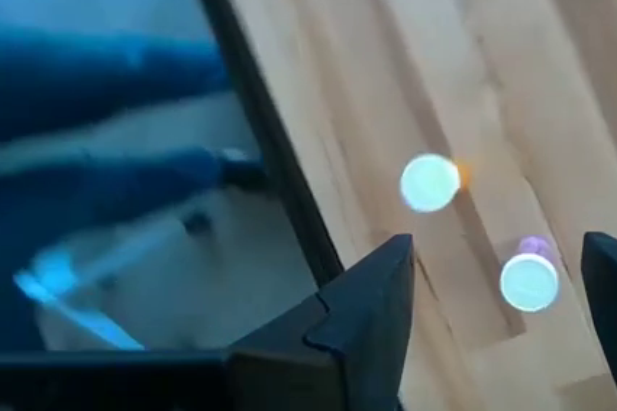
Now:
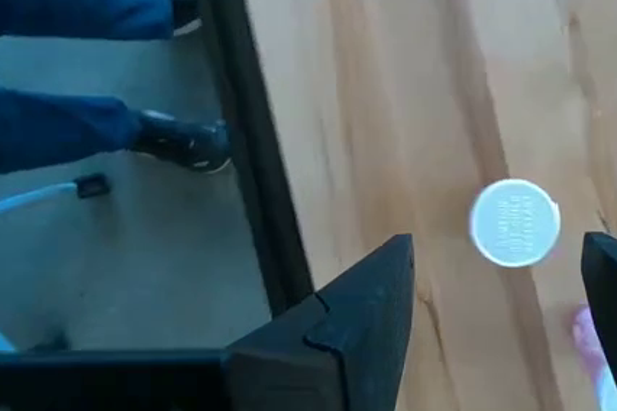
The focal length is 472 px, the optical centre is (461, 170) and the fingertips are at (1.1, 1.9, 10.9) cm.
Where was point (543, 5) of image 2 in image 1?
[453, 26]
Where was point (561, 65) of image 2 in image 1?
[476, 73]
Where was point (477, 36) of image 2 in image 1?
[409, 51]
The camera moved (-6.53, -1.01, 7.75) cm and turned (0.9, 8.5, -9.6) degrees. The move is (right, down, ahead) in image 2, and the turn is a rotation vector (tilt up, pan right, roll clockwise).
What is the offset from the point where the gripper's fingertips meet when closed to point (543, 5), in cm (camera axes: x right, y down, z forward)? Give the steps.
In image 1: (453, 26)
Lens distortion: small
With the camera's turn undone = (453, 26) rotated by (-0.9, -8.5, 9.6) degrees = (407, 27)
Disparity in x = 407 − 543 = -136 px
Pixels from centre = 407 − 461 = -54 px
Depth = (focal length × move right − pixels from centre × move ahead) ÷ disparity = (472 × (-6.53) − (-54) × 7.75) ÷ (-136) = (-3082.16 − (-418.5)) ÷ (-136) = -2663.66 ÷ (-136) = 19.6 cm
Right of the camera = (x − centre x) × depth ÷ focal length = (543 − 461) × 19.6 ÷ 472 = 3.4 cm
Down from the camera = (y − centre y) × depth ÷ focal length = (5 − 170) × 19.6 ÷ 472 = -6.9 cm
Offset = (right, down, depth) − fingertips = (3.4, -6.9, 19.6) − (1.1, 1.9, 10.9) = (2.3, -8.8, 8.7) cm
Between the fingers? no
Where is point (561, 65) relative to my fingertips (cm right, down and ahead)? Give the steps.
In image 1: (476, 73)
Lens distortion: small
With the camera's turn undone = (476, 73) rotated by (-0.9, -8.5, 9.6) degrees = (422, 78)
Disparity in x = 422 − 561 = -139 px
Pixels from centre = 422 − 461 = -39 px
Depth = (focal length × move right − pixels from centre × move ahead) ÷ disparity = (472 × (-6.53) − (-39) × 7.75) ÷ (-139) = (-3082.16 − (-302.25)) ÷ (-139) = -2779.91 ÷ (-139) = 20.0 cm
Right of the camera = (x − centre x) × depth ÷ focal length = (561 − 461) × 20.0 ÷ 472 = 4.2 cm
Down from the camera = (y − centre y) × depth ÷ focal length = (65 − 170) × 20.0 ÷ 472 = -4.4 cm
Offset = (right, down, depth) − fingertips = (4.2, -4.4, 20.0) − (1.1, 1.9, 10.9) = (3.1, -6.3, 9.1) cm
Between the fingers? no
